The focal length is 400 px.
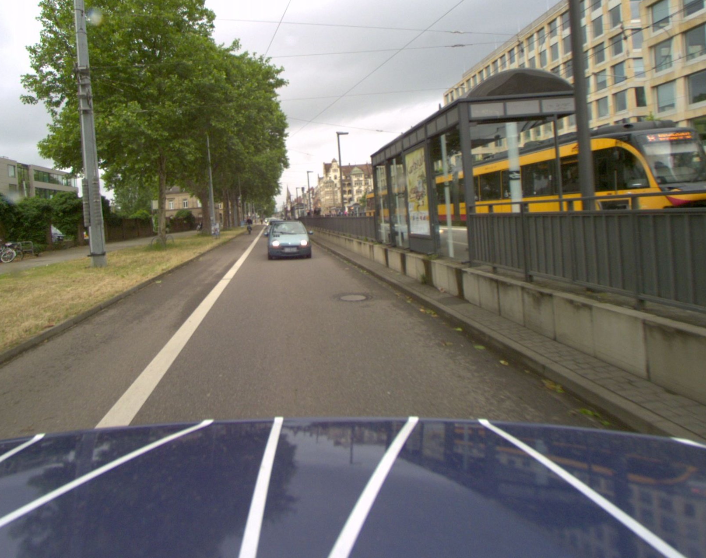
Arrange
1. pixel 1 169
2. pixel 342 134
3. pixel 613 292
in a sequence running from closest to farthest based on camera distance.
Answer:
pixel 613 292, pixel 342 134, pixel 1 169

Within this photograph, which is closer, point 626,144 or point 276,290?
point 276,290

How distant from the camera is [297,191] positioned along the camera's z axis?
4623 centimetres

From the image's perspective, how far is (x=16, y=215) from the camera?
1965 centimetres

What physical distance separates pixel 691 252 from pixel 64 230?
111 ft

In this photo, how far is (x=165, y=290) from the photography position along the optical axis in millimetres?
9190

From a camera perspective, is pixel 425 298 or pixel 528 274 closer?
pixel 528 274

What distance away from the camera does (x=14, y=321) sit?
20.2 ft

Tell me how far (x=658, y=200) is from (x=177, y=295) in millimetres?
13703

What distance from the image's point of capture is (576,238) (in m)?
4.24

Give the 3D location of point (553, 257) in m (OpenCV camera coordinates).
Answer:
(2.02, -0.27, 4.66)

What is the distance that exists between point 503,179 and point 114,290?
57.3 ft

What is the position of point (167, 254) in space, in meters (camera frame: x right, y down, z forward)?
(-8.96, -1.10, 17.84)

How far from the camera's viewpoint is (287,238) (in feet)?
49.3

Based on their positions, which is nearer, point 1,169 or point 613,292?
point 613,292

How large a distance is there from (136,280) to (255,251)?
9122mm

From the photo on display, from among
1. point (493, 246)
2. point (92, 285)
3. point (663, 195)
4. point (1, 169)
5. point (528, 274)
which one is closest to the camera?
point (528, 274)

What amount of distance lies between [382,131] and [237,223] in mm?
50181

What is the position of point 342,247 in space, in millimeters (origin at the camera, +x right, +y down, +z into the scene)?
(-611, -1362, 17119)

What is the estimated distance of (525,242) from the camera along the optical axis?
5027 millimetres

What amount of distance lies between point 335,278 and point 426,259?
9.39ft

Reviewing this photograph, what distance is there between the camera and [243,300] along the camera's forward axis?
26.4 feet

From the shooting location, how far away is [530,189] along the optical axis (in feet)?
60.3
